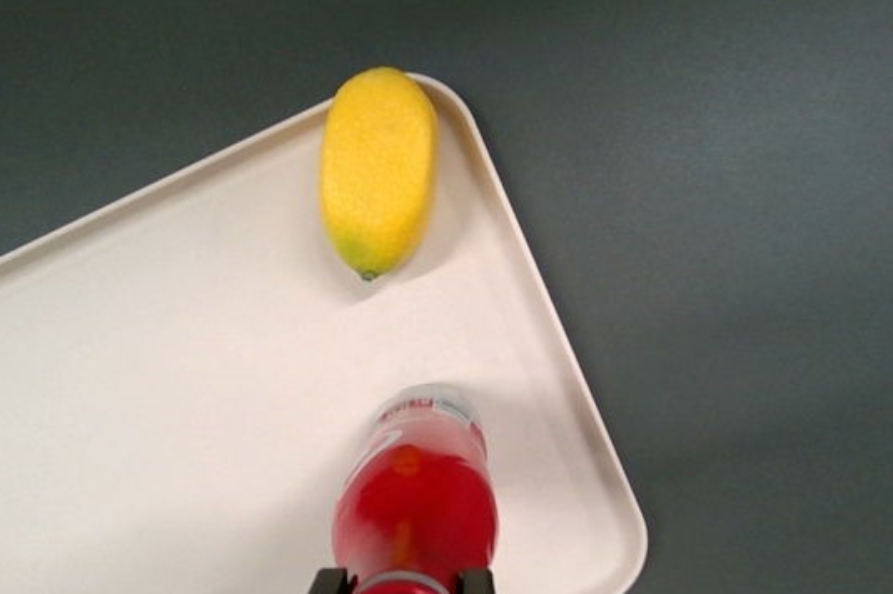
**Question:** Would a small pan to the left move the tray seen at (146,484) closer to the edge of the picture?
**Answer:** no

**Question:** A gripper starting at the camera moves straight at a fixed speed. Which of the yellow lemon-like fruit seen at (379,171) or the bottle seen at (416,501) takes less time to reach?
**Answer:** the bottle

